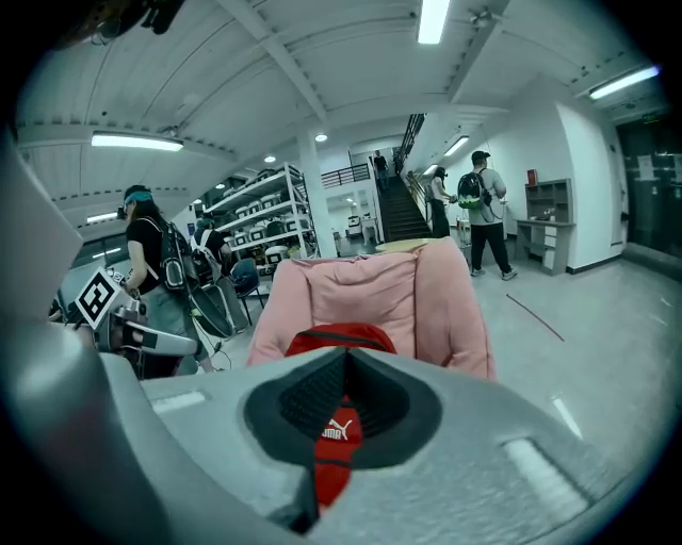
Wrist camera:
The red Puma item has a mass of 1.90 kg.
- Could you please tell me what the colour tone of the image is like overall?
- Cool, with a bluish-green tint
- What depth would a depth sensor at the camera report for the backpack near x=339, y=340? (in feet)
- 1.2 ft
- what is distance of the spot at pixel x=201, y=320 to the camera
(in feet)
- 2.6 ft
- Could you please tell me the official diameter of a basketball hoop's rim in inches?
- 18 inches
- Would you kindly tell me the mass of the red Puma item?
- 1.90 kg
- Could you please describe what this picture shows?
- A wide fisheye view from a gripper shows a red Puma item in front of a pink padded seat, in a bright indoor space with several people, storage shelves and a staircase.
